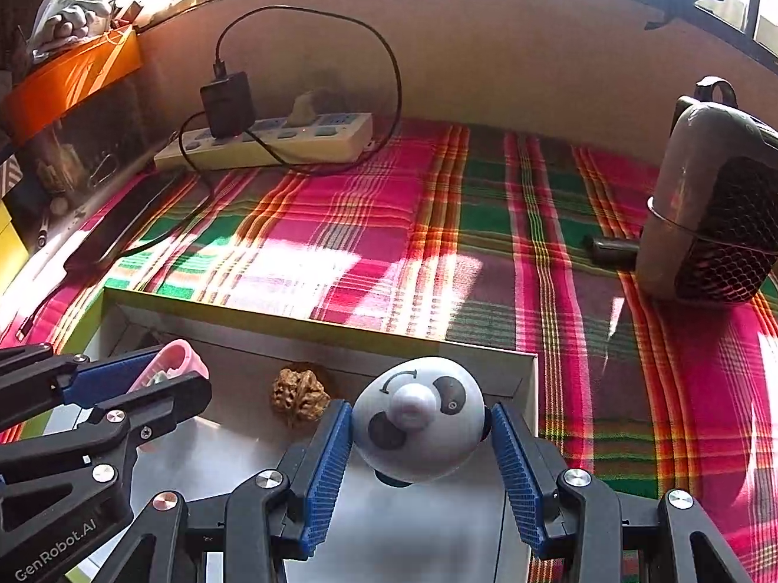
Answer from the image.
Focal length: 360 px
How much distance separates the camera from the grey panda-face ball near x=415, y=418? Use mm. 107 mm.
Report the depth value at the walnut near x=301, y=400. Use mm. 135 mm.
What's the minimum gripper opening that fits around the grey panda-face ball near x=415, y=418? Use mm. 45 mm.
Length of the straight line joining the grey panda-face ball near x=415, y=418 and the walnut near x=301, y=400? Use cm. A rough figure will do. 5 cm.
